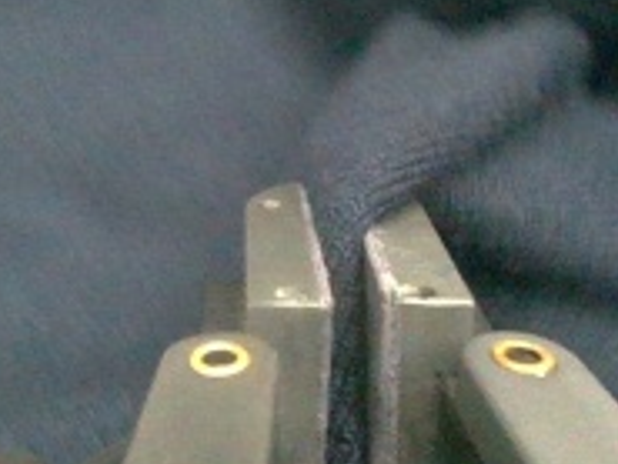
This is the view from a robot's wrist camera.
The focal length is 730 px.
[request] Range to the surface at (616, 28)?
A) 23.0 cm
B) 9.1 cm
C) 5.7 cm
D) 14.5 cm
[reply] D
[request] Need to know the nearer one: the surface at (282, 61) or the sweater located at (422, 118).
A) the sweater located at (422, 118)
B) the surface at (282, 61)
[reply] A
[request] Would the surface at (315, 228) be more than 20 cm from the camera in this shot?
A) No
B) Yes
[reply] A
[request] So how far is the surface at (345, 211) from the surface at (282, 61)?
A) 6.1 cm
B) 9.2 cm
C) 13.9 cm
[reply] B
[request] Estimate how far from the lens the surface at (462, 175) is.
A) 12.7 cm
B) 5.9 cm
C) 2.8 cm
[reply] A
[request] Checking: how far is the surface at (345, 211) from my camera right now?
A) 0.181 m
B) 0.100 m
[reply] B
